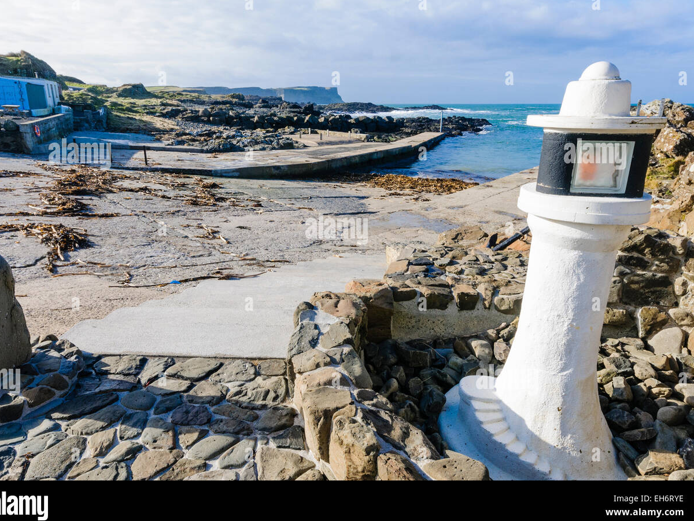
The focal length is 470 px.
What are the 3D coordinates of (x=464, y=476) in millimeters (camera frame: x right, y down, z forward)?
(513, 945, 2068)

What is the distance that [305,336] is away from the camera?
10.4 ft

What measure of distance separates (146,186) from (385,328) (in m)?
9.40

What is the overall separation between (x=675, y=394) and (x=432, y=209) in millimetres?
6940

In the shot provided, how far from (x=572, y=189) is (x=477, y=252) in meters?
3.07

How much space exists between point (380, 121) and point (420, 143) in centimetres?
1235

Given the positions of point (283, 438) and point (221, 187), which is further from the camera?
point (221, 187)

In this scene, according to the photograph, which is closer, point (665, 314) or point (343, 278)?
point (665, 314)

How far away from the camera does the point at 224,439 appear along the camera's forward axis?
2.54 meters

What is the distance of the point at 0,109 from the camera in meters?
19.5

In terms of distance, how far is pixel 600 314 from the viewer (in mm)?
2520

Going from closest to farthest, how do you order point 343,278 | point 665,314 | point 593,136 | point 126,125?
point 593,136, point 665,314, point 343,278, point 126,125

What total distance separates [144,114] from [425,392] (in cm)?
3779

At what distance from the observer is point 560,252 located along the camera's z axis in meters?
2.46

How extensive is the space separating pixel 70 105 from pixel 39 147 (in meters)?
12.9

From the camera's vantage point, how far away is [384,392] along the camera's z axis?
11.1 feet

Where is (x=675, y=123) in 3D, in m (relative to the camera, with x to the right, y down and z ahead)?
(8.21, -3.44, 11.83)

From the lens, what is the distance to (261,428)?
2.65m

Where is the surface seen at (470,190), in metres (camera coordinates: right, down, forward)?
(3.09, -1.76, 11.73)

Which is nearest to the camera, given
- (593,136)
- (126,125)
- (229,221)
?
(593,136)

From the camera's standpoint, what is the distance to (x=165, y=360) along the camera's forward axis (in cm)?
326

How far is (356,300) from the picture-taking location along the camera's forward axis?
12.2ft

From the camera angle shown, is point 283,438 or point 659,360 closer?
point 283,438
